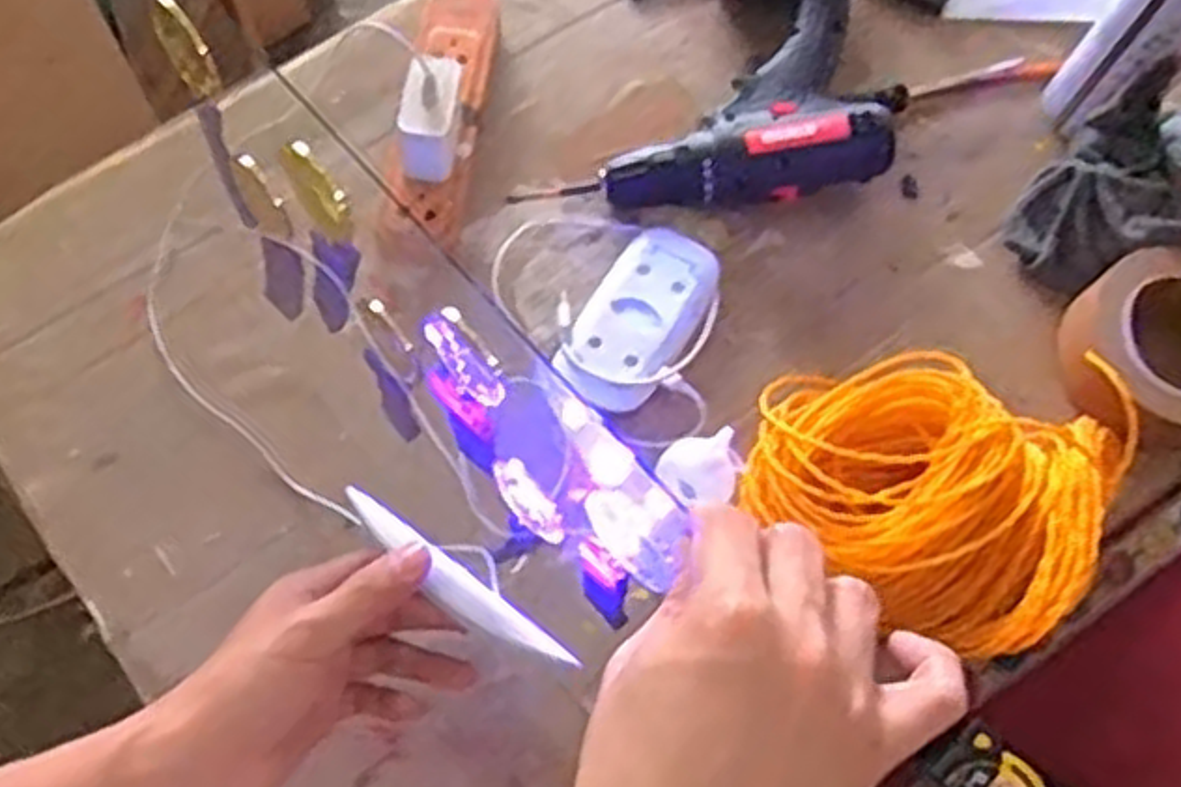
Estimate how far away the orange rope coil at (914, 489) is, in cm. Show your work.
Opposite edges: (738, 481), (1123, 481)
Actual size ≈ 22.2 cm
Size in the image = 1123 - 738 = 385 px
Focal length ≈ 1180 px
Distance = focal length × actual size / size in the image = 1180 × 22.2 / 385 = 68.0 cm
